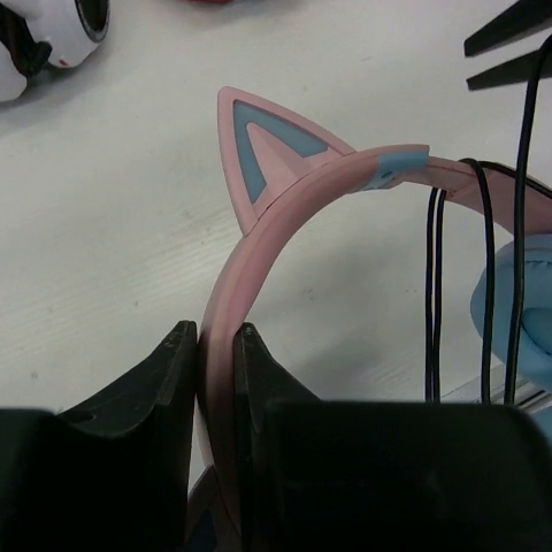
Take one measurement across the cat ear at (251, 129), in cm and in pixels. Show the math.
Physical size: about 4.0 cm
Edge pixels: (221, 89), (292, 183)
Apparent size = sqrt((292 - 221)^2 + (183 - 89)^2) = 118 px
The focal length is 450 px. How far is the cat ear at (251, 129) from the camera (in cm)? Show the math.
Distance from the camera = focal length * physical size / apparent size = 450 * 4.0 / 118 = 15.3 cm
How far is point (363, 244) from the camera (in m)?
0.351
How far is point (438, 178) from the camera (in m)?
0.175
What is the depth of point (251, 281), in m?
0.136
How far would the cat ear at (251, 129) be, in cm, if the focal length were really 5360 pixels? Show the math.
Distance from the camera = focal length * physical size / apparent size = 5360 * 4.0 / 118 = 181.7 cm
